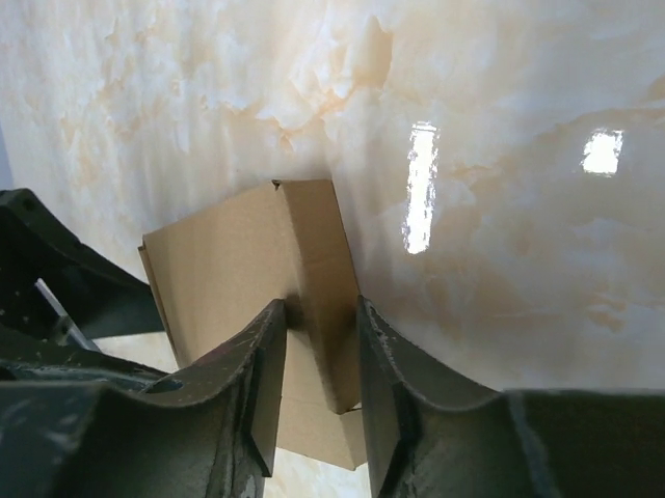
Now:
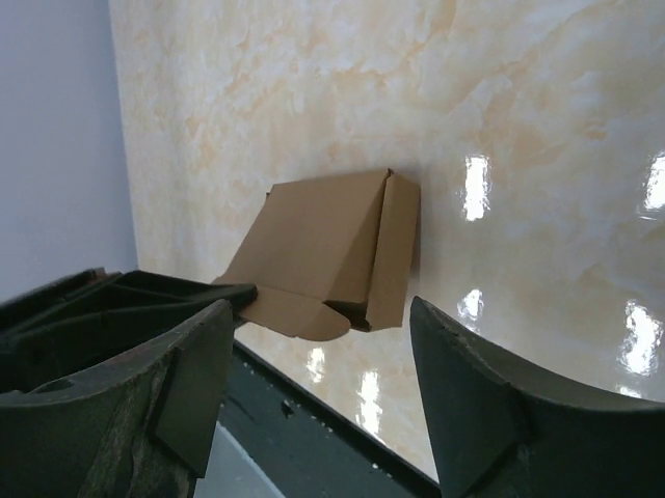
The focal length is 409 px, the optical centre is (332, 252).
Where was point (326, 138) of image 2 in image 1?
[219, 196]
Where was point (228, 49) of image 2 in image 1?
[95, 39]
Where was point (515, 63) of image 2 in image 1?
[480, 169]
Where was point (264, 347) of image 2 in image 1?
hidden
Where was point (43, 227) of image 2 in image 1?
out of view
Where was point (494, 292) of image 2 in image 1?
hidden
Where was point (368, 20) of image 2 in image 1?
[265, 43]
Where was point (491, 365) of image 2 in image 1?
on the gripper
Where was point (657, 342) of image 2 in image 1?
out of view
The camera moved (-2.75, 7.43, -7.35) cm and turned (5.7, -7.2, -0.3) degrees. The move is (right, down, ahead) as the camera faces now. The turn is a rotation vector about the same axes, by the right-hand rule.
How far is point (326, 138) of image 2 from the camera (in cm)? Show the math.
In image 1: (219, 196)
Lens distortion: small
With the camera's turn undone = (219, 196) rotated by (-5.7, 7.2, 0.3) degrees = (274, 238)
Parallax in y = 238 − 138 = 100 px
Pixels from centre = 238 − 252 = -14 px
Depth = (focal length × move down − pixels from centre × move ahead) ÷ parallax = (409 × 7.43 − (-14) × (-7.35)) ÷ 100 = (3038.87 − 102.9) ÷ 100 = 2935.97 ÷ 100 = 29.4 cm
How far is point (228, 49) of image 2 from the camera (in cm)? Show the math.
In image 1: (95, 39)
Lens distortion: small
With the camera's turn undone = (95, 39) rotated by (-5.7, 7.2, 0.3) degrees = (169, 98)
Parallax in x = 169 − 228 = -59 px
Pixels from centre = 169 − 332 = -163 px
Depth = (focal length × move right − pixels from centre × move ahead) ÷ parallax = (409 × (-2.75) − (-163) × (-7.35)) ÷ (-59) = (-1124.75 − 1198.05) ÷ (-59) = -2322.8 ÷ (-59) = 39.4 cm
